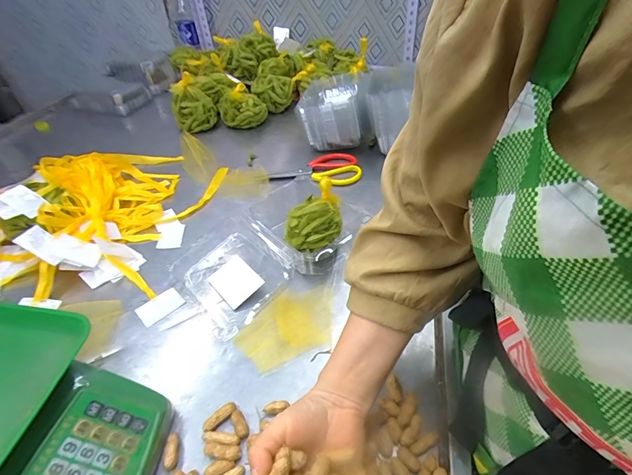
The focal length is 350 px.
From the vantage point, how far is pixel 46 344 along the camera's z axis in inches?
14.13

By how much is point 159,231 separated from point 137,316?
0.178 m

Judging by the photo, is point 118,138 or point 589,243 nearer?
point 589,243

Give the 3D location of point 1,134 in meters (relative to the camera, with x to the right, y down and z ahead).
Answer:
(-0.700, -0.229, 0.825)

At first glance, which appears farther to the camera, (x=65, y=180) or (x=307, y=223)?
(x=65, y=180)

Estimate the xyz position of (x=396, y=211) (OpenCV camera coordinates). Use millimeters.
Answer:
(77, -25, 330)

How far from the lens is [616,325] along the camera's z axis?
0.135 meters

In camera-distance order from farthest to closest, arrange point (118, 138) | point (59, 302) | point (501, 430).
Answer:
point (118, 138), point (59, 302), point (501, 430)

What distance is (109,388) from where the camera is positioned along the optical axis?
37.1 centimetres

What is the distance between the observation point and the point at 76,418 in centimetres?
33.9

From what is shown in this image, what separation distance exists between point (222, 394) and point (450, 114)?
397 millimetres

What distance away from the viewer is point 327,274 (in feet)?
1.816

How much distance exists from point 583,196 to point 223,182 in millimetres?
680

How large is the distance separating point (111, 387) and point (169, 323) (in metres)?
0.138

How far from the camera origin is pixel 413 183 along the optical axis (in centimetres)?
32.0

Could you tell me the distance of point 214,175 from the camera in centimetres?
75.4

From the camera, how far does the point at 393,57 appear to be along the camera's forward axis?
3.817ft

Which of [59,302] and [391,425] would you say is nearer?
[391,425]

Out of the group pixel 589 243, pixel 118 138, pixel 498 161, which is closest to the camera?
pixel 589 243

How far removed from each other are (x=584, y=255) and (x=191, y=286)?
0.510 meters

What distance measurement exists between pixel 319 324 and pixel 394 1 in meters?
1.034

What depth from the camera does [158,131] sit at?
99.7cm

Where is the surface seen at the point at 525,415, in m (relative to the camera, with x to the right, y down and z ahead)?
(0.160, 0.136, 0.256)
